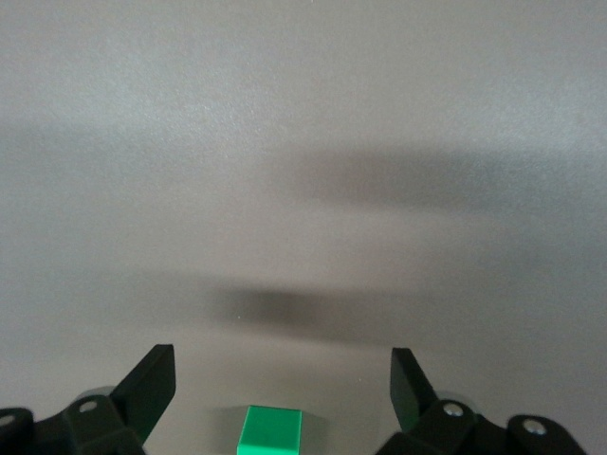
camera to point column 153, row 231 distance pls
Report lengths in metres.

Point column 153, row 231 appears at a camera distance of 0.213 m.

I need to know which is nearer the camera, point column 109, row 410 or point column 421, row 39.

From the camera's viewpoint, the closer of point column 109, row 410 and point column 421, row 39 is point column 109, row 410.

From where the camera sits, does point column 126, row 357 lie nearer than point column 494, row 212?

No.

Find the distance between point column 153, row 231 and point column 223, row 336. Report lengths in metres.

The estimated distance from point column 223, row 336 to point column 153, row 231 is 0.076 m.

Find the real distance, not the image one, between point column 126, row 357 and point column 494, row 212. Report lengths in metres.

The Euclidean distance from point column 126, row 357 to point column 494, row 212 measures 0.238 m.

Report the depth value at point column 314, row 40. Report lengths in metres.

By my estimate, point column 314, row 40 is 0.185 m from the camera.

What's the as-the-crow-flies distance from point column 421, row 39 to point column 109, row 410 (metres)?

In the real scene, point column 421, row 39 and point column 109, row 410 are separated by 0.201 m, point to point.

